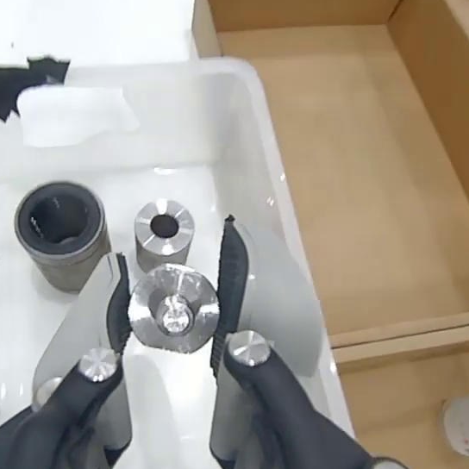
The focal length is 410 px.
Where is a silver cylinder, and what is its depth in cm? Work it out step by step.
Pixel: (162, 226)
Edge pixels: (135, 236), (194, 231)
Size in pixels = sqrt((194 - 135)^2 + (236 - 231)^2) = 59 px
Real size ≈ 3.7 cm
Distance from the camera = focal length * real size / size in pixels = 410 * 3.7 / 59 = 25.7 cm
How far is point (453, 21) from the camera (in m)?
0.338
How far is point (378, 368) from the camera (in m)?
0.287
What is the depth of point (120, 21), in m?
0.393
